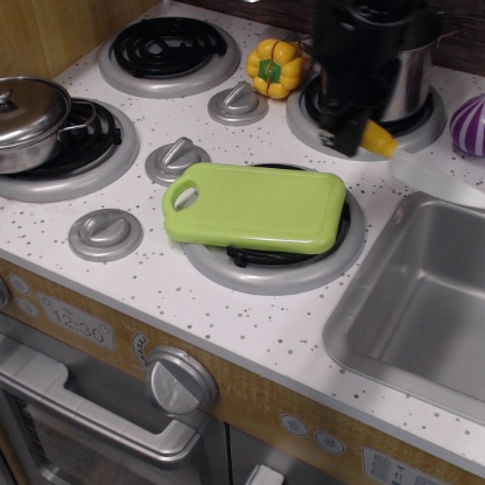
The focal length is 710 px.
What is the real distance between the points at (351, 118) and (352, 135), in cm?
1.5
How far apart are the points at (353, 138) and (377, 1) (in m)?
0.09
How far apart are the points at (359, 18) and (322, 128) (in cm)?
7.1
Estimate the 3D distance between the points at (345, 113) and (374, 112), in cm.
6.3
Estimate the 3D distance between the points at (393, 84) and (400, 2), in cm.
8.9
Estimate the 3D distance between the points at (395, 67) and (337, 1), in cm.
7.6
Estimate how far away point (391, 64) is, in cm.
47.6
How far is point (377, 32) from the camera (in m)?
0.41
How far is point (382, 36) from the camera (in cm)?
41.8
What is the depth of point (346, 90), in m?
0.44
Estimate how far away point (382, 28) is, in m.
0.41
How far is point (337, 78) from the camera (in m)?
0.45
